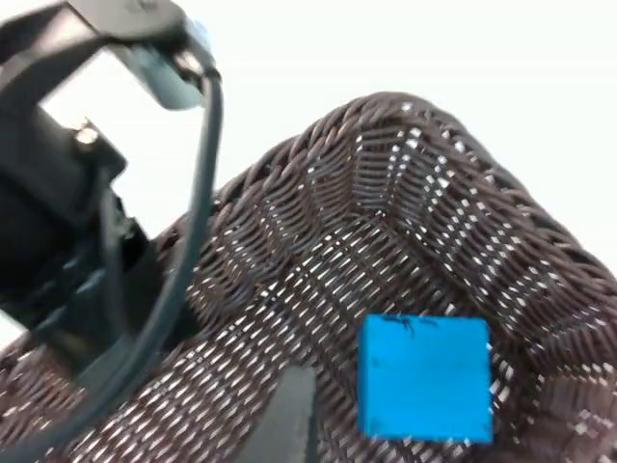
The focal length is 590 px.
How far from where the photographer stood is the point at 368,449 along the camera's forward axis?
0.33m

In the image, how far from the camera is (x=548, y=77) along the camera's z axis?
460mm

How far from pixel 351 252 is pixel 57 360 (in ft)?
0.69

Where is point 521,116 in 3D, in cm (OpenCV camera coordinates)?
(16.2, -10.0, 44.9)

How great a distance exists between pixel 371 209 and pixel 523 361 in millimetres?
126

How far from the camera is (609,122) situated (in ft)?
1.45

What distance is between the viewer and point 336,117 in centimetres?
29.2

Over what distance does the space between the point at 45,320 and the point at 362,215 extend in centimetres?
22.0

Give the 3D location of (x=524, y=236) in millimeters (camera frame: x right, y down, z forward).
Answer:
(104, -5, 283)

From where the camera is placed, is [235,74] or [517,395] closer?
[517,395]

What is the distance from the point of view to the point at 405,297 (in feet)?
1.19

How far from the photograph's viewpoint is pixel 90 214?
0.659 feet

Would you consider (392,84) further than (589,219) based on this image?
Yes

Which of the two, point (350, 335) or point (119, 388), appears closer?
point (119, 388)

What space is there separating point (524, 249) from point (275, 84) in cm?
26.5

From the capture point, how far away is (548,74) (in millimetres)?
461

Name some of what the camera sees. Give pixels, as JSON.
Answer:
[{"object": "block", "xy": [424, 377]}]

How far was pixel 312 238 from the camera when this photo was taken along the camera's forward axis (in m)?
0.36
